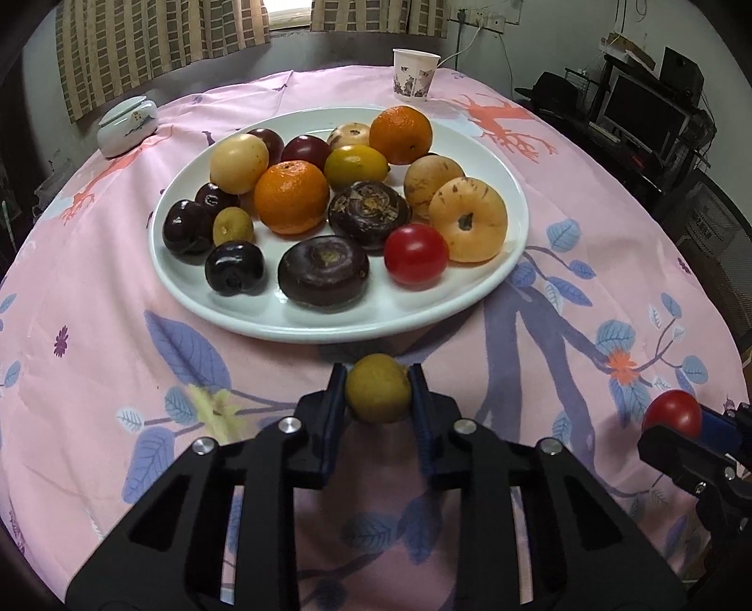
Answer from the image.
If a photographer sorted just the red tomato at pixel [416, 254] and the paper cup into near and far layers, would the paper cup go in the foreground or the background?
1. the foreground 2. the background
2
If the camera's view of one object were obstructed by the other after lining them up, which would be doing the obstructing, the paper cup or the small yellow-green fruit at pixel [379, 393]?
1. the small yellow-green fruit 2. the paper cup
1
If a gradient fades the image to black at its bottom edge, which of the paper cup or the red tomato at pixel [416, 254] would be dimmed more?
1. the red tomato 2. the paper cup
1
Suppose a haze effect is added that grows stronger toward the bottom of the picture; which of the small yellow-green fruit at pixel [379, 393] or the red tomato at pixel [416, 254] looks hazier?
1. the red tomato 2. the small yellow-green fruit
2
